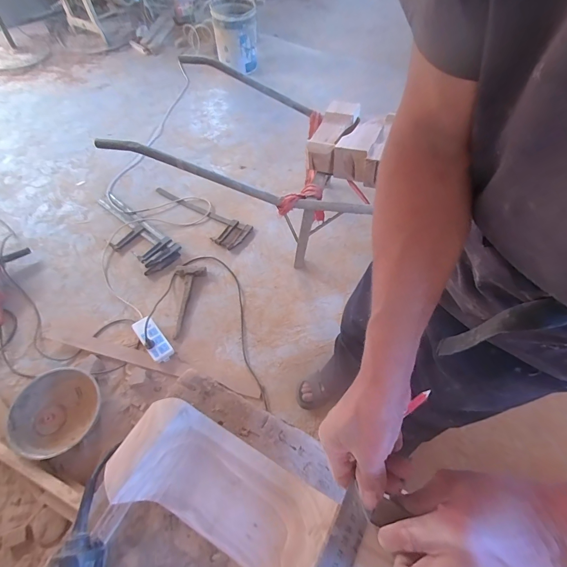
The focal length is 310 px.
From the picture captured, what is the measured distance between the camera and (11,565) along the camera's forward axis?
2.812 feet

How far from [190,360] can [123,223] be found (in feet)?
2.555

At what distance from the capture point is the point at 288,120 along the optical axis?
6.579 feet

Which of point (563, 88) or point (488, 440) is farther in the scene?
point (488, 440)

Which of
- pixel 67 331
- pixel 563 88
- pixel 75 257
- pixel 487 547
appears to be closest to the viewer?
pixel 563 88

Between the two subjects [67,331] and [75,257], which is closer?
[67,331]

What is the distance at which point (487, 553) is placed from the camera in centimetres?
23.2

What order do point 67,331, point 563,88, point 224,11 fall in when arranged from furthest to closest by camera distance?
point 224,11, point 67,331, point 563,88

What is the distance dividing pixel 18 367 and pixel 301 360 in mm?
1042

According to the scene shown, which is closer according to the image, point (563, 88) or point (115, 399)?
point (563, 88)

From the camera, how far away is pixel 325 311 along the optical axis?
130.6cm

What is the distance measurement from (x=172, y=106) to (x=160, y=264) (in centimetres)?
123.1

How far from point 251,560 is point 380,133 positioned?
118.3 centimetres

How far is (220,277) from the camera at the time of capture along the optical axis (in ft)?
4.505

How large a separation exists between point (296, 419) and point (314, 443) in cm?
68.6

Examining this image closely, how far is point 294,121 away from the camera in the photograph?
1.985 meters

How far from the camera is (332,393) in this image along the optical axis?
1.083 m

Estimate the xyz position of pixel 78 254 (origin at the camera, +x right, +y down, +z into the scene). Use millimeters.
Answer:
(-934, -132, 1416)

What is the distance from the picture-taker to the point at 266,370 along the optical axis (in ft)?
3.800

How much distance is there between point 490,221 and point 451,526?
0.810ft

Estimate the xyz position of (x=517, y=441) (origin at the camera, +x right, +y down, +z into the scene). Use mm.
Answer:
(820, 555, 1088)

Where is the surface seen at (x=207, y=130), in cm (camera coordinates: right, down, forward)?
(-47.4, -95.1, 193.1)

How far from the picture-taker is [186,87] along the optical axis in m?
2.115
